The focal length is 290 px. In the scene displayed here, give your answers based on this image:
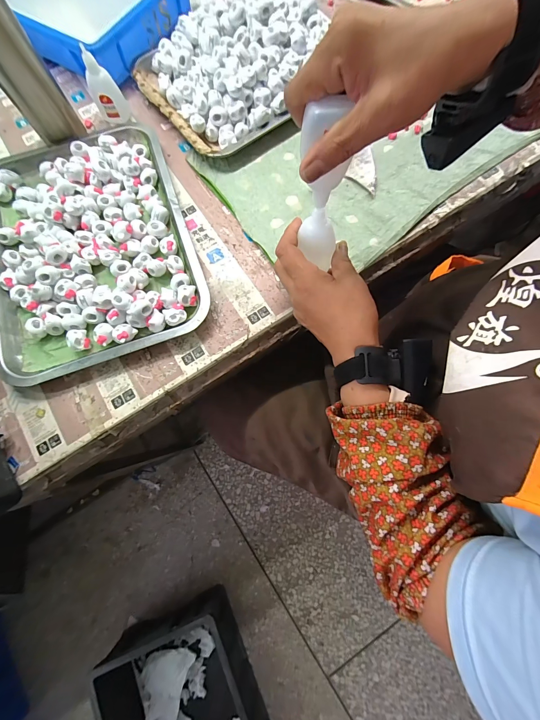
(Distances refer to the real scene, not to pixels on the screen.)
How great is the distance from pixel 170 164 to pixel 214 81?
12.4 centimetres

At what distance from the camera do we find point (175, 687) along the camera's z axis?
0.859 m

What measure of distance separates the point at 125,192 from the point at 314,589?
1161 mm

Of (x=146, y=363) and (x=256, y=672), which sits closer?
(x=146, y=363)

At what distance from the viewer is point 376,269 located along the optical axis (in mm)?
396

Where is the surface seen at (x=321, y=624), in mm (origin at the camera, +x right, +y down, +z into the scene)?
(165, 839, 917)

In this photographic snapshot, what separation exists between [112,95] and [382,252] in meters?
0.453

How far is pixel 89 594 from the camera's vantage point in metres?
0.956

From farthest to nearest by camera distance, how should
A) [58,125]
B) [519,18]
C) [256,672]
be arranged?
[256,672], [58,125], [519,18]

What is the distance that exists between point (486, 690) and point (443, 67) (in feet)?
1.278

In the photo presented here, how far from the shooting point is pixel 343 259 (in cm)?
30.9

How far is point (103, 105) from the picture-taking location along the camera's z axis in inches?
16.83

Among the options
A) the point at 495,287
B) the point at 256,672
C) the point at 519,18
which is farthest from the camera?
the point at 256,672

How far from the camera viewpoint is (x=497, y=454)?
184mm

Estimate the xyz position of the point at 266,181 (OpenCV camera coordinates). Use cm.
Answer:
(-0.5, -25.8, 41.8)

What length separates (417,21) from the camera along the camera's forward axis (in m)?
0.179

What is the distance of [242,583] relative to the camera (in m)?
0.949

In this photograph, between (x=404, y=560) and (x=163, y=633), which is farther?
(x=163, y=633)

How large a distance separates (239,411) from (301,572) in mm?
803

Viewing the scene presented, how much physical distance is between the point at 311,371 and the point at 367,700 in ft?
3.700

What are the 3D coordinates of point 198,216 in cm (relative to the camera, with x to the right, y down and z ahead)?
(-10.0, -20.2, 40.6)

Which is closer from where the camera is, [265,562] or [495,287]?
[495,287]

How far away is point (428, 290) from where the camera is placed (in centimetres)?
36.7
